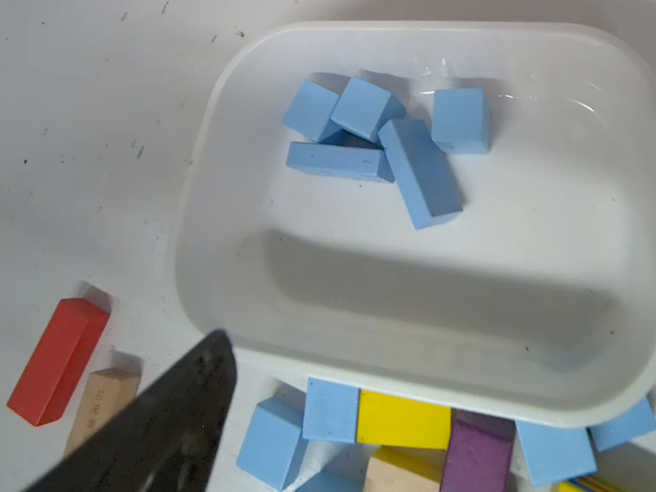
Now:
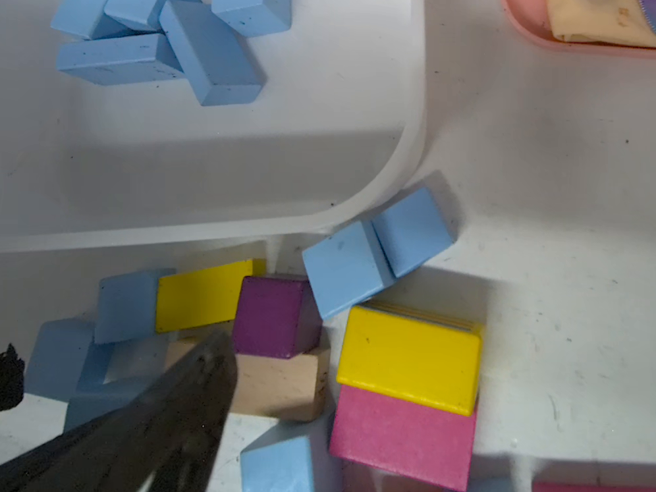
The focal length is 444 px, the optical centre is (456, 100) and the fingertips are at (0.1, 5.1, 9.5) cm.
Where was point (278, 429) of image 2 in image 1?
out of view
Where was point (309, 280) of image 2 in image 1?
[518, 438]
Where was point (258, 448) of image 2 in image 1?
out of view
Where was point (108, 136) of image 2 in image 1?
[306, 226]
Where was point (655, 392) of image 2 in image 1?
out of view
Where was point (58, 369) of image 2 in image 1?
[270, 454]
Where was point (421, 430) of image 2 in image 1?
out of view
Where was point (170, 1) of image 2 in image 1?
[392, 120]
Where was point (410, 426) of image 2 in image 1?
out of view
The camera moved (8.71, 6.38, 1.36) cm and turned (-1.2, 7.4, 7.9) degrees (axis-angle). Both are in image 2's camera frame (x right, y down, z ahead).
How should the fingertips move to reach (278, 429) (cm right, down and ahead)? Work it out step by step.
In image 1: out of view, so can't triangulate
Depth ≈ 19.3 cm
Right of the camera ≈ -7.8 cm
Down from the camera ≈ 13.3 cm
Offset = (right, down, depth) - fingertips = (-7.8, 13.3, 19.3) - (0.1, 5.1, 9.5) = (-7.9, 8.2, 9.8) cm
Between the fingers? no
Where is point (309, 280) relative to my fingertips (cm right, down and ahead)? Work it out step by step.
In image 1: (518, 438)
Lens distortion: small
With the camera's turn undone = (518, 438) rotated by (1.2, -7.4, -7.9) degrees = (504, 411)
Disparity in x = 504 - 309 = 195 px
Pixels from centre = 504 - 456 = 48 px
Depth = (focal length · move right - pixels from centre · move ahead) / disparity = (444 · 8.71 - 48 · 1.36) / 195 = (3867.24 - 65.28) / 195 = 3801.96 / 195 = 19.5 cm
Right of the camera ≈ -6.4 cm
Down from the camera ≈ 7.4 cm
Offset = (right, down, depth) - fingertips = (-6.4, 7.4, 19.5) - (0.1, 5.1, 9.5) = (-6.5, 2.3, 10.0) cm
Between the fingers? no
